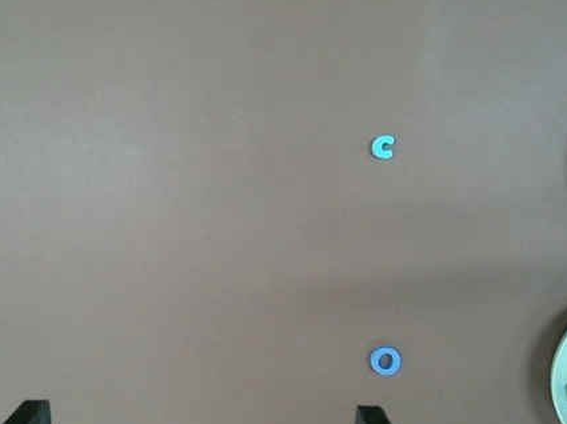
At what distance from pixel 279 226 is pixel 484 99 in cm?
26.4

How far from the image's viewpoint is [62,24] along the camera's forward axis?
55.6 centimetres

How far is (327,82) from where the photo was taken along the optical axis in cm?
57.9

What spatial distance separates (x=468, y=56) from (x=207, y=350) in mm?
438

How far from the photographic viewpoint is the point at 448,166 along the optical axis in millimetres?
594

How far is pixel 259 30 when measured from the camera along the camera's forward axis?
571mm

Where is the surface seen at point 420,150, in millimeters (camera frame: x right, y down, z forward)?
(150, -68, 591)

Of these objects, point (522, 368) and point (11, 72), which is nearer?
point (11, 72)

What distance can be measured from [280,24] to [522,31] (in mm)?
261

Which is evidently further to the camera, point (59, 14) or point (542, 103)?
point (542, 103)

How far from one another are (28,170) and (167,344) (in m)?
0.255

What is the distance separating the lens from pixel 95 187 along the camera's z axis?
0.570 metres

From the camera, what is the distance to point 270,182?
58.2 centimetres

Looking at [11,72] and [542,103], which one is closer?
[11,72]

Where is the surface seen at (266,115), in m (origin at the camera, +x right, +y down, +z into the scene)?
(-0.020, -0.106, 0.577)

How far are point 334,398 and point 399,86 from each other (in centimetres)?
36.2

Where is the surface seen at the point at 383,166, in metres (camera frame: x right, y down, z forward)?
(0.110, -0.051, 0.589)

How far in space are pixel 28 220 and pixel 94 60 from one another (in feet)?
0.641

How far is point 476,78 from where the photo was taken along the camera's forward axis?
58.9 centimetres

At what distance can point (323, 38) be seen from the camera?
57.6cm

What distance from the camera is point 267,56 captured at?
573mm
